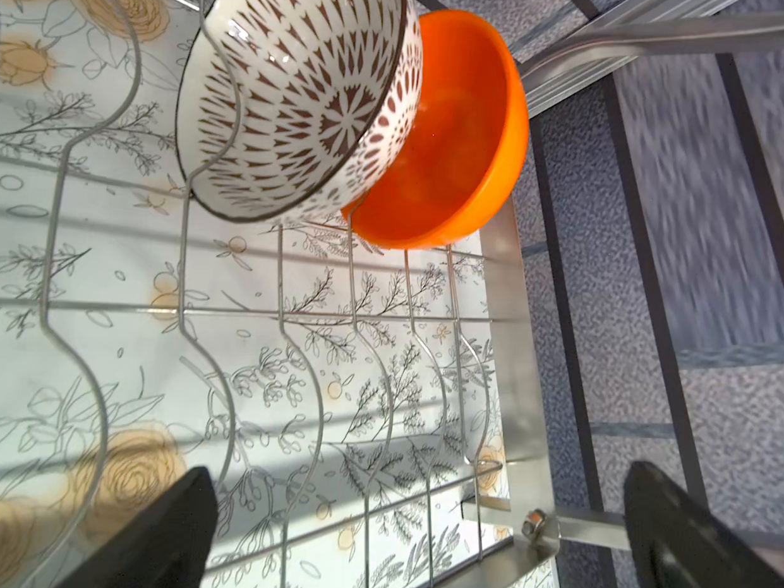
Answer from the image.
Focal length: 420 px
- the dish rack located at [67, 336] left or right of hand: left
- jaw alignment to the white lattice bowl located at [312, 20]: left by 0.050 metres, up by 0.087 metres
